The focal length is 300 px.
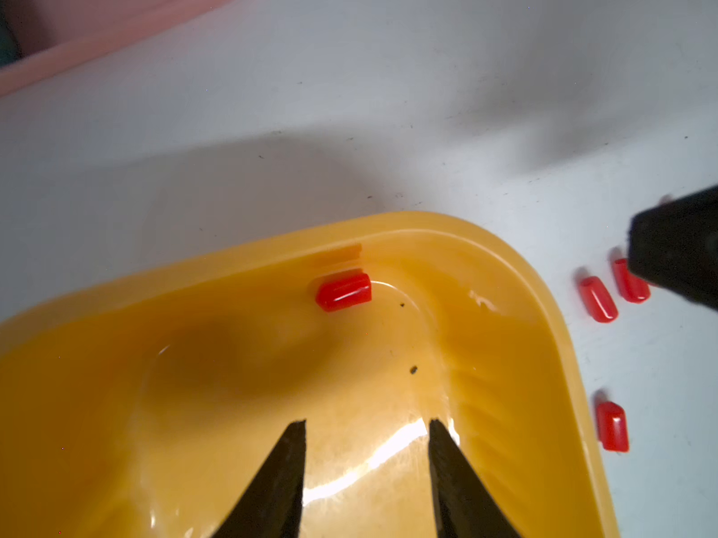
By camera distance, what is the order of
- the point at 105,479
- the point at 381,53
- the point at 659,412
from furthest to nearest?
the point at 659,412 → the point at 381,53 → the point at 105,479

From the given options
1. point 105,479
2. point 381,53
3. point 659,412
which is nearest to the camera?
point 105,479

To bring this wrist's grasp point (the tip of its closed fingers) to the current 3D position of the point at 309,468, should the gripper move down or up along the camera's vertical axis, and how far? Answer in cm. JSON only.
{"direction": "down", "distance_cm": 3.1}

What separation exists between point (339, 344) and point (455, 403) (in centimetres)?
6.2

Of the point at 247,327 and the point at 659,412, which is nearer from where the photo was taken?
the point at 247,327

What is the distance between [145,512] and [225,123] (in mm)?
148

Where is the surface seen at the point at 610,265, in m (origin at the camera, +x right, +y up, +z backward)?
(0.140, 0.002, -0.164)

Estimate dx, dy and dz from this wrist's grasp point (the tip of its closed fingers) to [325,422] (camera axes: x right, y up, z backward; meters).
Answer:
(-0.018, -0.014, -0.037)

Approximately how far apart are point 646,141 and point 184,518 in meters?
0.292

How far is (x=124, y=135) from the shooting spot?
123mm

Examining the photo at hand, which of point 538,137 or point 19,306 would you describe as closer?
point 19,306

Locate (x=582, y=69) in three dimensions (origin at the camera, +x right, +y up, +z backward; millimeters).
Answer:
(125, 105, -163)

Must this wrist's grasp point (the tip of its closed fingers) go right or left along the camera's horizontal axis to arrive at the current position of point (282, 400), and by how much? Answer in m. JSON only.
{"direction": "left", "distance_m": 0.035}

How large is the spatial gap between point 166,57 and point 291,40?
0.171 ft

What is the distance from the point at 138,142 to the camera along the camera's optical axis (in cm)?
12.3

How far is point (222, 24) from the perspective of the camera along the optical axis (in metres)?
0.130

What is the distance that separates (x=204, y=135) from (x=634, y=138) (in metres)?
0.229

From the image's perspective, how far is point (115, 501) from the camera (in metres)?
0.112

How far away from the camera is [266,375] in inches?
5.09

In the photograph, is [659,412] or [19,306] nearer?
[19,306]

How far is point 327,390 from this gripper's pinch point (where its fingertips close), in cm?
4.1

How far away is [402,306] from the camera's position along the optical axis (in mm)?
140

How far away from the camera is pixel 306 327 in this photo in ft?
0.434

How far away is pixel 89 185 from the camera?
4.74 inches

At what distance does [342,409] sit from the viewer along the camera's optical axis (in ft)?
0.442

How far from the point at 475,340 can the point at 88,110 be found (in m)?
0.176

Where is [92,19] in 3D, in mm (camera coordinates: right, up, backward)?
(-103, 91, -118)
